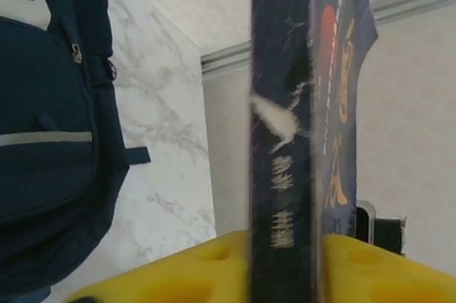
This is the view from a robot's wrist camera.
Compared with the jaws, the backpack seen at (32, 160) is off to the left.
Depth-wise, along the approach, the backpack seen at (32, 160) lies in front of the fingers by 7.6 inches.
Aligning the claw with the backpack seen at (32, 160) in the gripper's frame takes 7.7 inches left and 4.3 inches down.
